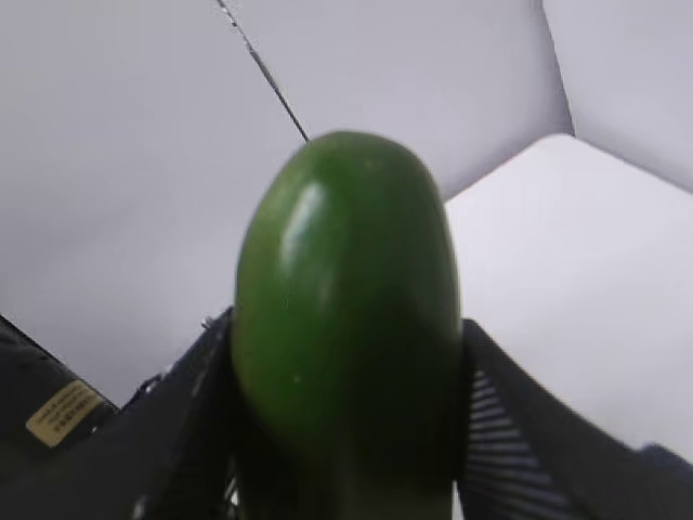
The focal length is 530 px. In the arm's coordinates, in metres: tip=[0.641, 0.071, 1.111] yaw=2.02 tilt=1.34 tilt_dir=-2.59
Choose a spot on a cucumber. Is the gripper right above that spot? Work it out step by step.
Cucumber: pixel (347, 326)
Going straight down, the gripper lands at: (343, 351)
Gap right in the picture ≈ 0.012 m
Gap up in the picture ≈ -0.020 m (measured in the arm's xy plane; from this camera angle, the point appears above the landing spot)
Picture right, in the arm's axes = (cos(yaw), sin(yaw)) = (cos(2.02), sin(2.02)) = (-0.434, 0.901)
Picture up, in the arm's axes = (-sin(yaw), cos(yaw)) = (-0.901, -0.434)
Move = gap right × picture right + gap up × picture up = 0.012 × (-0.434, 0.901) + (-0.020) × (-0.901, -0.434) = (0.013, 0.019) m
Goal = tip + move = (0.641, 0.071) + (0.013, 0.019) = (0.654, 0.090) m
Distance to move = √(0.013² + 0.019²) = 0.023 m
Lined up (within 0.02 m)? 0.023 ≥ 0.02, so no
